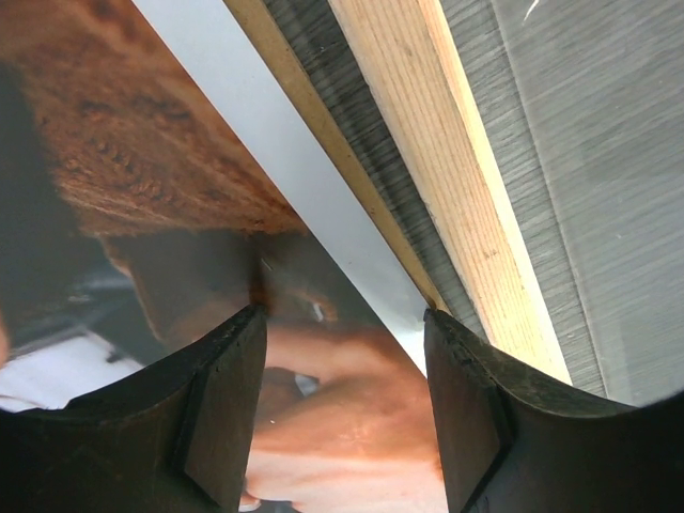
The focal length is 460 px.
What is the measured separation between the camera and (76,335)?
156 millimetres

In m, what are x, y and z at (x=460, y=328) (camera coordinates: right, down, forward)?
(0.031, 0.019, 0.119)

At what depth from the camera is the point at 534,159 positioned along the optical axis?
0.12m

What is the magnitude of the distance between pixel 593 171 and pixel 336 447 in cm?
14.5

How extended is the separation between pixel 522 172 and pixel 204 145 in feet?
0.28

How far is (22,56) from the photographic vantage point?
0.10 m

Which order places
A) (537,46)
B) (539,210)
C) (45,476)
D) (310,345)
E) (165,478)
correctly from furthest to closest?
(310,345)
(539,210)
(537,46)
(165,478)
(45,476)

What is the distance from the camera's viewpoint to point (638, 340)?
16.6 cm

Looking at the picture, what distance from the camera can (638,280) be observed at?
0.15m

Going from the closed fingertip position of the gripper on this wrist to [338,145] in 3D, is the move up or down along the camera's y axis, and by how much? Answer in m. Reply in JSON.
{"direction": "up", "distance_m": 0.047}

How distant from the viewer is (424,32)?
10.4 cm

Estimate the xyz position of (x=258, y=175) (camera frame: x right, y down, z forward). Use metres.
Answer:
(-0.022, -0.021, 0.121)

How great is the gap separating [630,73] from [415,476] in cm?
17.9

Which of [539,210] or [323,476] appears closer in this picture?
[539,210]

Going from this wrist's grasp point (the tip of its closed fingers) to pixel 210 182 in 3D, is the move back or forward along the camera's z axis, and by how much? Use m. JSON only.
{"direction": "back", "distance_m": 0.027}

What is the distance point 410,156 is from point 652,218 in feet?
0.26

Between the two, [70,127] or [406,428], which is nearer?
[70,127]

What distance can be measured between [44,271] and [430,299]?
0.390 ft

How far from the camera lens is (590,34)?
0.11 m

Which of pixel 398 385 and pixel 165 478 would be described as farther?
pixel 398 385

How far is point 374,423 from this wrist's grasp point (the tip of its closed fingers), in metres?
0.06

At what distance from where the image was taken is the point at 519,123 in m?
0.12

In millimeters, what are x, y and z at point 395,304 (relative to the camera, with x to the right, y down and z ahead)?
(17, 15, 147)

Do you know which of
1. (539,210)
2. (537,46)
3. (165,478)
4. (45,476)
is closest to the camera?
(45,476)

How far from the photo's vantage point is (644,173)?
0.13 m

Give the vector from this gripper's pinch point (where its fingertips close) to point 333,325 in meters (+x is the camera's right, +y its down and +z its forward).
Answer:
(-0.003, 0.004, 0.004)

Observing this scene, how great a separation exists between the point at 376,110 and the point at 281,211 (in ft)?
0.12
